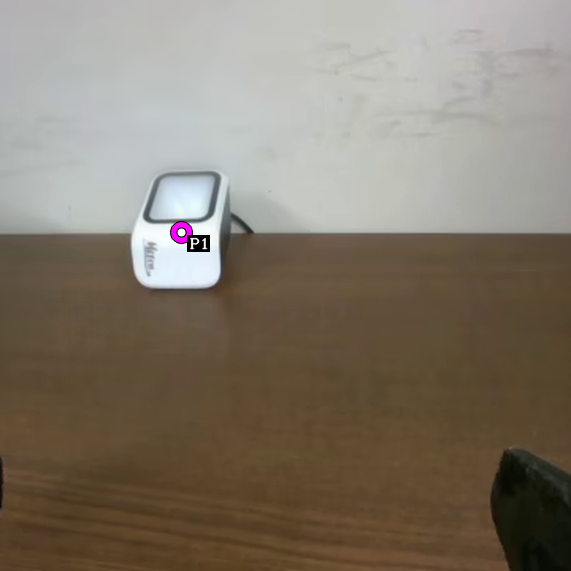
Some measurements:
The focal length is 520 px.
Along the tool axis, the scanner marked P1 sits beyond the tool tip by 16.0 inches.
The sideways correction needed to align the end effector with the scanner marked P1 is 2.5 inches left.
